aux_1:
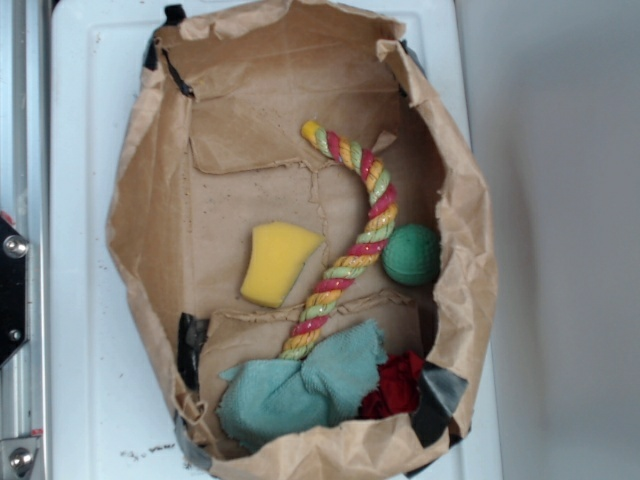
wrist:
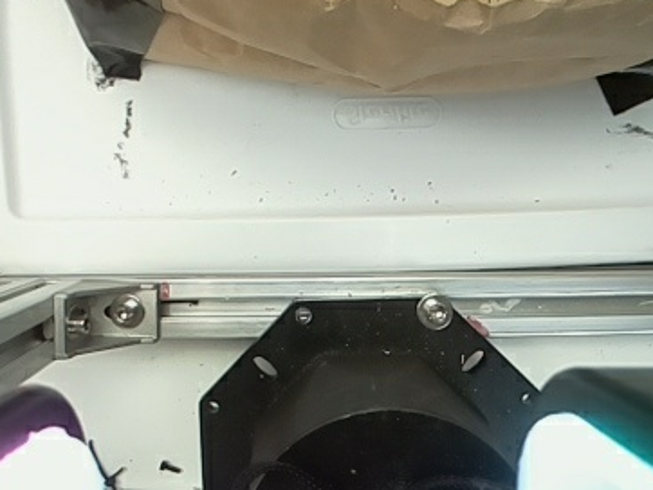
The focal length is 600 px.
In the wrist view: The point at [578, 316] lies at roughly 280 millimetres from the camera.
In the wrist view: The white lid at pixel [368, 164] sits 270 millimetres from the camera.
